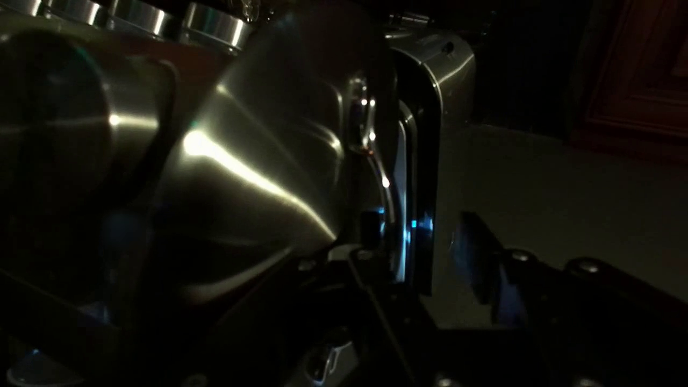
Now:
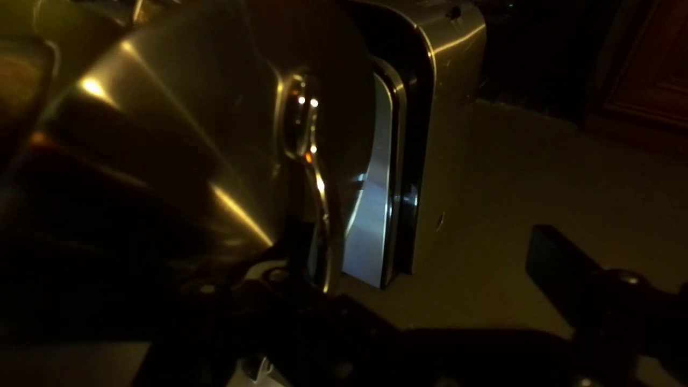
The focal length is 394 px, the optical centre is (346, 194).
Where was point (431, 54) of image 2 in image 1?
[436, 85]
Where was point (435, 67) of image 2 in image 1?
[441, 97]
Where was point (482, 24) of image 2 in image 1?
[471, 55]
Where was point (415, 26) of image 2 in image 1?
[419, 62]
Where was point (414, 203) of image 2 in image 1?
[429, 226]
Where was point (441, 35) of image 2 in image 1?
[441, 68]
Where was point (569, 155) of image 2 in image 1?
[559, 168]
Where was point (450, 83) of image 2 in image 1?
[453, 110]
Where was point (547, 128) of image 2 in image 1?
[534, 145]
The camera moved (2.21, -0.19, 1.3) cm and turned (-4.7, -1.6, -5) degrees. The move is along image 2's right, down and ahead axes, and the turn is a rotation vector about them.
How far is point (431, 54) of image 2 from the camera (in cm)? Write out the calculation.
Same point in image 1: (436, 85)
Lens distortion: small
Without the rotation = (436, 85) rotated by (4.7, 1.6, 5) degrees = (461, 58)
Parallax in x = 461 − 431 = 30 px
Pixels from centre = 461 − 346 = 115 px
Depth = (focal length × move right − pixels from centre × move ahead) / parallax = (394 × 2.21 − 115 × 1.3) / 30 = (870.74 − 149.5) / 30 = 721.24 / 30 = 24.0 cm
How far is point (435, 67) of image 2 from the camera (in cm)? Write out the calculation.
Same point in image 1: (441, 97)
Lens distortion: small
Without the rotation = (441, 97) rotated by (4.7, 1.6, 5) degrees = (465, 71)
Parallax in x = 465 − 435 = 30 px
Pixels from centre = 465 − 346 = 119 px
Depth = (focal length × move right − pixels from centre × move ahead) / parallax = (394 × 2.21 − 119 × 1.3) / 30 = (870.74 − 154.7) / 30 = 716.04 / 30 = 23.9 cm
